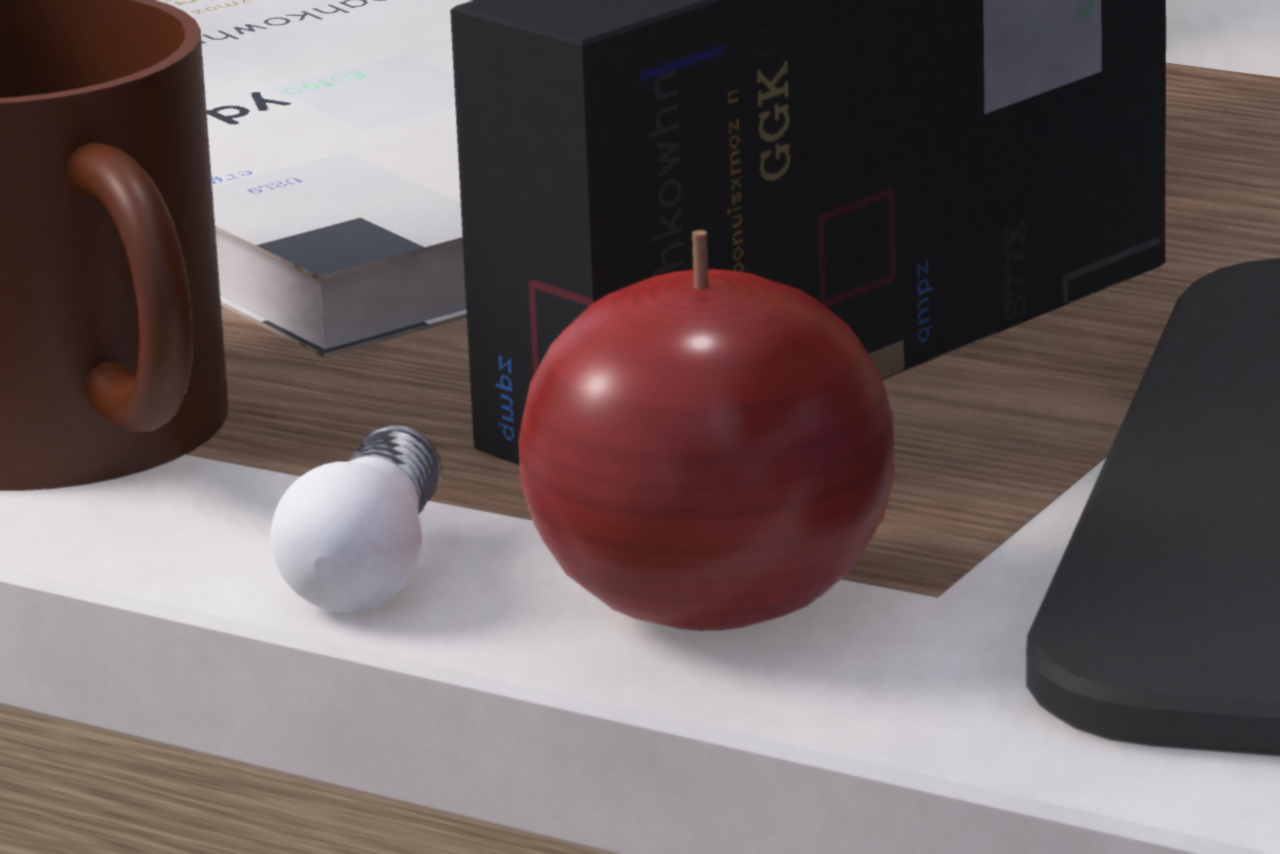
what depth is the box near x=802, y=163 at 37.3 inches
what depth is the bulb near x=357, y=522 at 34.3 inches
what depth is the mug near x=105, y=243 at 36.7 inches
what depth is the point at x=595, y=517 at 33.3 inches
